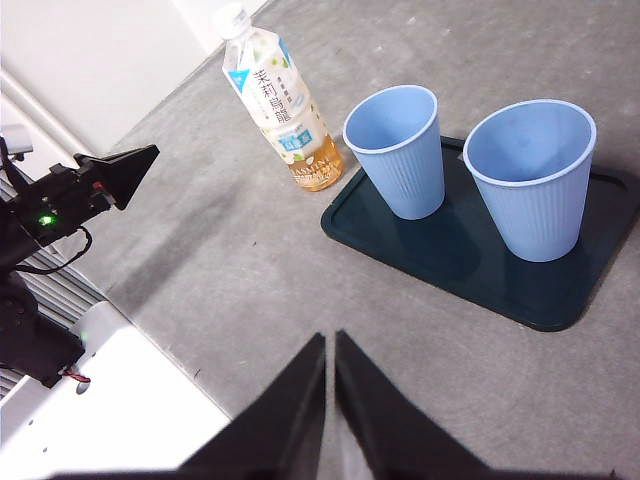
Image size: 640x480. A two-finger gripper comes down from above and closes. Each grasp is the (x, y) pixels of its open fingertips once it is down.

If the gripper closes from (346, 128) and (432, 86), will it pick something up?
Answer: No

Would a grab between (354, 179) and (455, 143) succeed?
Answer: Yes

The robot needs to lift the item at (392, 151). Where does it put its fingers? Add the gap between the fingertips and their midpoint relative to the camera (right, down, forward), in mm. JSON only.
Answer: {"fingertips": [[350, 161], [447, 120]], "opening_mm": 90, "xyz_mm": [62, -86, 399]}

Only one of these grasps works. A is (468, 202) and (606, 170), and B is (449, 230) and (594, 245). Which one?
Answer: A

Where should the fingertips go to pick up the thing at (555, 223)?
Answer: [[464, 178], [601, 159]]

